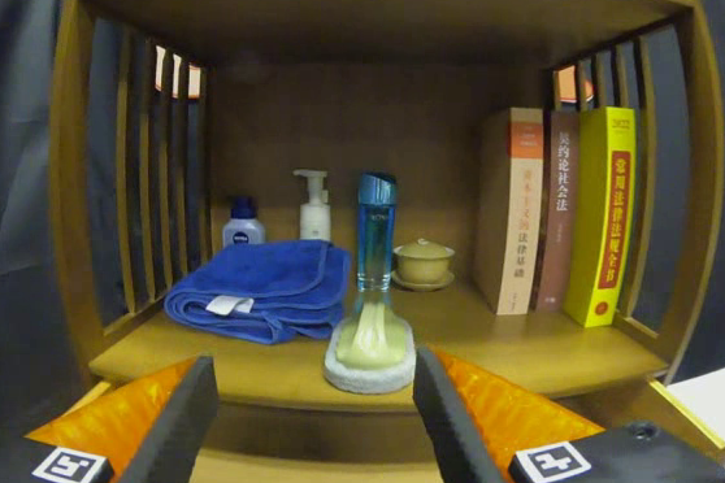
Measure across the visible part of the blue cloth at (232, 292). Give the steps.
Actual span ≈ 20.5 cm
Endpoints: (168, 292), (346, 292)
Span in the image = 346 − 168 = 178 px
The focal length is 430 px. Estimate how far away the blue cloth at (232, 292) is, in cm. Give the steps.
Depth = focal length × actual span ÷ span in the image = 430 × 20.5 ÷ 178 = 49.5 cm
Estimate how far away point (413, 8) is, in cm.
41.2
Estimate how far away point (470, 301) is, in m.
0.553
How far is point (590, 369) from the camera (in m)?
0.318
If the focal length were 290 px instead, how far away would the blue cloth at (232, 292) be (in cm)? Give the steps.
Depth = focal length × actual span ÷ span in the image = 290 × 20.5 ÷ 178 = 33.4 cm
